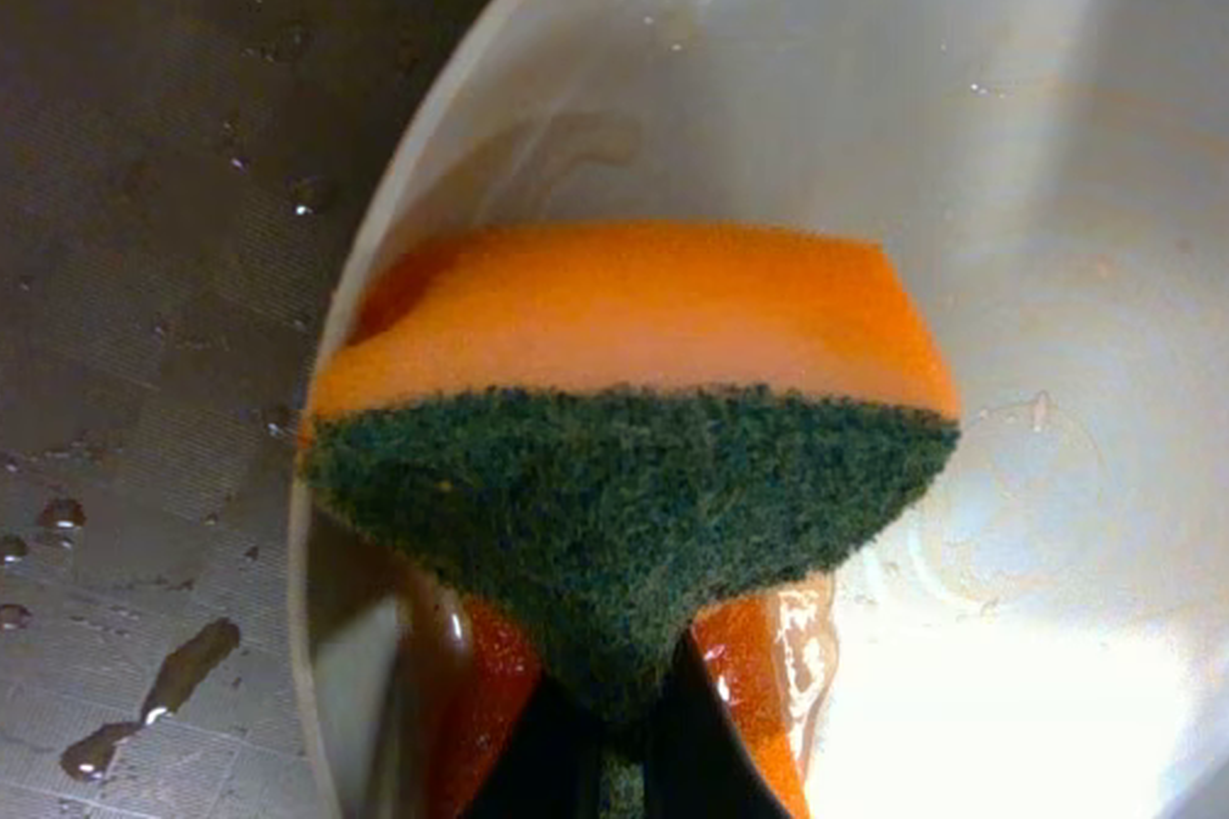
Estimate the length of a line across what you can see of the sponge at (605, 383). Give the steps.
Physical size ~ 4.4 cm
Edge pixels: (487, 232), (763, 585)
Apparent size = sqrt((763 - 487)**2 + (585 - 232)**2) = 448 px
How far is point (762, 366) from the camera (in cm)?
6.9
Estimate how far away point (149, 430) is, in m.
0.087
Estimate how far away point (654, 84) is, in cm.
8.6
